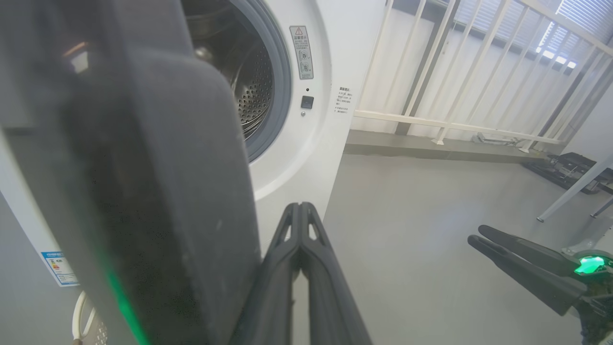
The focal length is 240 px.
i need the depth for the spot at <508, 305>
[feet]
Somewhere near 2.2 ft.

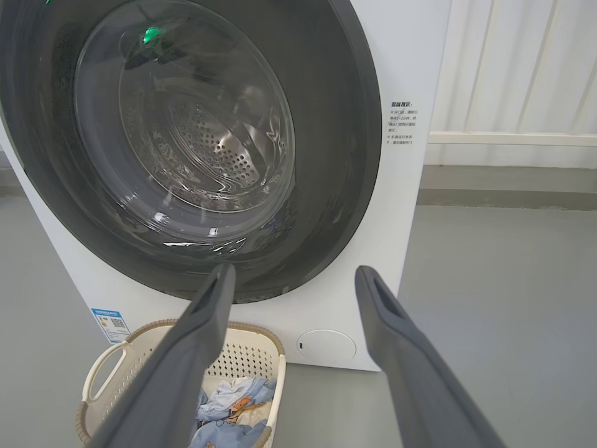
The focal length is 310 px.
i need the depth for the spot at <485, 282>
[feet]
Somewhere near 2.7 ft.

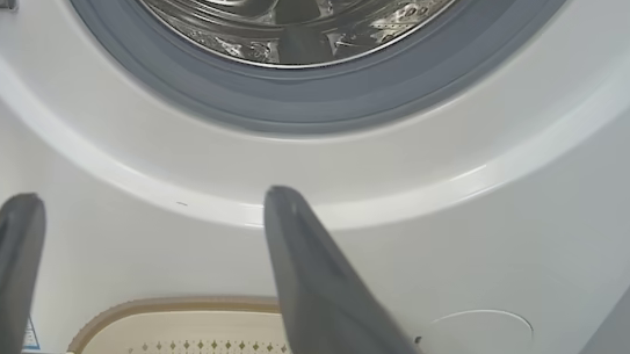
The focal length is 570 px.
i need the depth for the spot at <111, 145>
[feet]
Somewhere near 1.3 ft.

